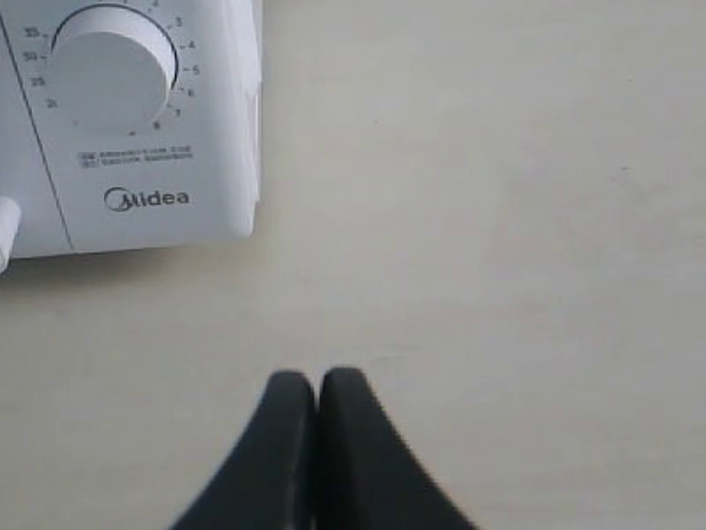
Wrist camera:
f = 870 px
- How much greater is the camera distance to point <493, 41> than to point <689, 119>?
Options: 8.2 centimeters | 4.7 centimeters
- 8.2 centimeters
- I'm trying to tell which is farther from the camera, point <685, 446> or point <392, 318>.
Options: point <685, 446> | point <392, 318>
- point <392, 318>
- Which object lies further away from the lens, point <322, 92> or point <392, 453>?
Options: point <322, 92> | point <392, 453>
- point <322, 92>
